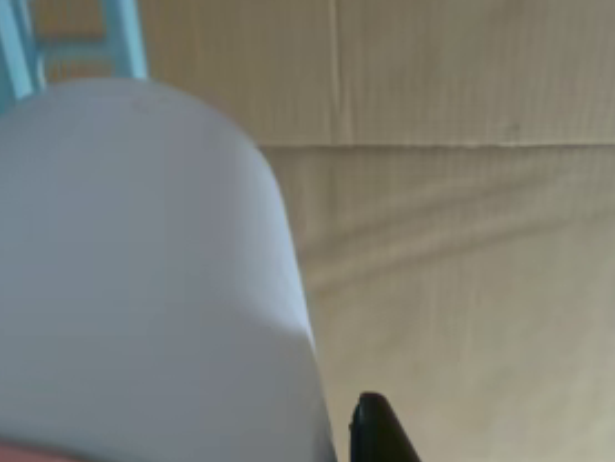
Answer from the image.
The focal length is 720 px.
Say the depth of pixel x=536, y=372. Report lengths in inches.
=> approx. 19.9 inches
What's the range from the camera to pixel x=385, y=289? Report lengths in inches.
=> approx. 18.5 inches
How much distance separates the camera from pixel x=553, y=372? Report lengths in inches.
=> approx. 19.8 inches
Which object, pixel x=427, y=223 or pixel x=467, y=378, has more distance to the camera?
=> pixel x=467, y=378
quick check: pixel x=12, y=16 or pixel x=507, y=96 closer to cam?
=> pixel x=12, y=16
